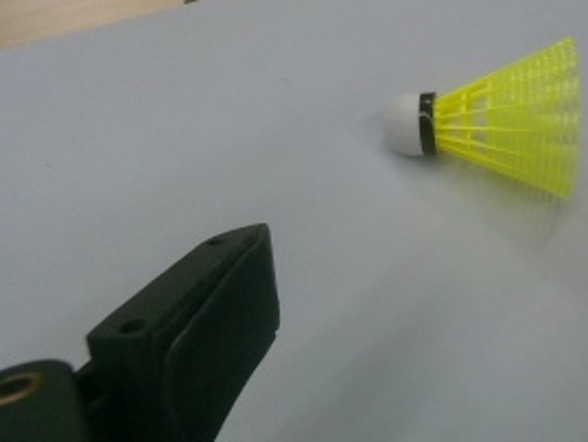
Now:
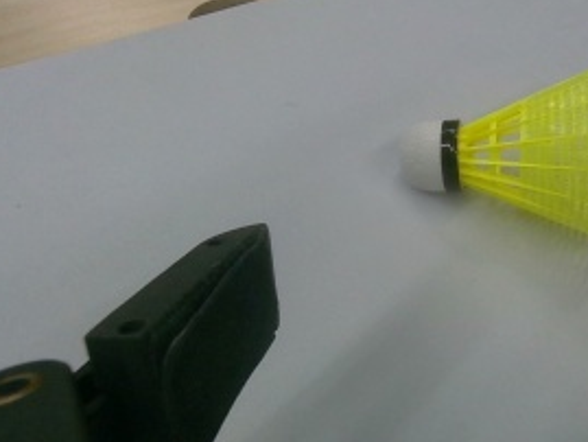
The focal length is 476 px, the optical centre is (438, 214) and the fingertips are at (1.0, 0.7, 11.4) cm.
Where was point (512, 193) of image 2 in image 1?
[481, 155]
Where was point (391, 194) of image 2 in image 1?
[375, 160]
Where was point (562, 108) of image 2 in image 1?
[521, 80]
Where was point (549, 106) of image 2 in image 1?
[510, 79]
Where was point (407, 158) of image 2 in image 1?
[389, 126]
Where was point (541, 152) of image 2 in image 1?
[503, 117]
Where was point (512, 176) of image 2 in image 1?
[480, 139]
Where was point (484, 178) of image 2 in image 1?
[456, 142]
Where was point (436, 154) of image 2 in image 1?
[414, 121]
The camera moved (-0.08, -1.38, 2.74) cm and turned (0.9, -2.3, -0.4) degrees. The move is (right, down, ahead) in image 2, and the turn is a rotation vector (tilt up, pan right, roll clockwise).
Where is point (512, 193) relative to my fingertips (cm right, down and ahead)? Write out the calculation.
In image 1: (481, 155)
Lens distortion: small
With the camera's turn undone = (481, 155) rotated by (-0.9, 2.3, 0.4) degrees = (501, 163)
Parallax in y = 163 - 193 = -30 px
Pixels from centre = 163 - 214 = -51 px
Depth = (focal length * move down - pixels from centre * move ahead) / parallax = (476 * (-1.38) - (-51) * 2.74) / (-30) = (-656.88 - (-139.74)) / (-30) = -517.14 / (-30) = 17.2 cm
Right of the camera = (x - centre x) * depth / focal length = (512 - 438) * 17.2 / 476 = 2.7 cm
Down from the camera = (y - centre y) * depth / focal length = (193 - 214) * 17.2 / 476 = -0.8 cm
Offset = (right, down, depth) - fingertips = (2.7, -0.8, 17.2) - (1.0, 0.7, 11.4) = (1.7, -1.5, 5.8) cm
Between the fingers? no
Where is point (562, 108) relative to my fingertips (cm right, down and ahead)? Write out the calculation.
In image 1: (521, 80)
Lens distortion: small
With the camera's turn undone = (521, 80) rotated by (-0.9, 2.3, 0.4) degrees = (541, 88)
Parallax in x = 541 - 562 = -21 px
Pixels from centre = 541 - 438 = 103 px
Depth = (focal length * move right - pixels from centre * move ahead) / parallax = (476 * (-0.08) - 103 * 2.74) / (-21) = (-38.08 - 282.22) / (-21) = -320.3 / (-21) = 15.3 cm
Right of the camera = (x - centre x) * depth / focal length = (562 - 438) * 15.3 / 476 = 4.0 cm
Down from the camera = (y - centre y) * depth / focal length = (108 - 214) * 15.3 / 476 = -3.4 cm
Offset = (right, down, depth) - fingertips = (4.0, -3.4, 15.3) - (1.0, 0.7, 11.4) = (3.0, -4.1, 3.9) cm
Between the fingers? no
